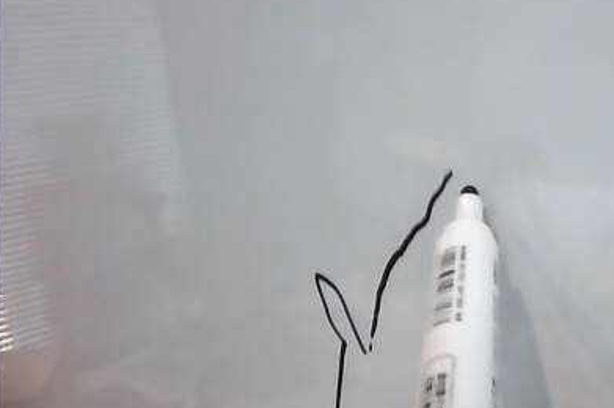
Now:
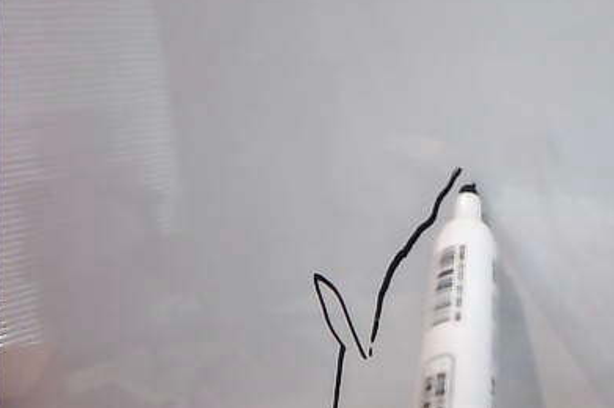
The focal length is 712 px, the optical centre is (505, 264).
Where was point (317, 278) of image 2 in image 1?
[319, 277]
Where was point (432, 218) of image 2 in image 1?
[427, 218]
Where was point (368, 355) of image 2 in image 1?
[368, 350]
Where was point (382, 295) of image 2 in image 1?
[380, 292]
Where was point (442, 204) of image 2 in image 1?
[436, 204]
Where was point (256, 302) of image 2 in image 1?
[262, 301]
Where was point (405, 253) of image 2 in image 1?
[403, 251]
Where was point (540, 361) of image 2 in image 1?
[530, 353]
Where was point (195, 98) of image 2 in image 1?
[200, 105]
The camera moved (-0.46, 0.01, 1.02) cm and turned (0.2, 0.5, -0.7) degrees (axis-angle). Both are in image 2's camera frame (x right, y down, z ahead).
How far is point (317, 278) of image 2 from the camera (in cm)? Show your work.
In image 1: (319, 277)
Lens distortion: small
With the camera's turn undone = (319, 277) rotated by (-0.2, -0.5, 0.7) degrees = (312, 277)
Parallax in x = 312 - 317 = -5 px, too small to triangulate
Depth by eye ≈ 23.9 cm
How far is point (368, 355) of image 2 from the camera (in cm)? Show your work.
In image 1: (368, 350)
Lens distortion: small
With the camera's turn undone = (368, 350) rotated by (-0.2, -0.5, 0.7) degrees = (360, 351)
Parallax in x = 360 - 368 = -8 px, too small to triangulate
Depth by eye ≈ 23.3 cm
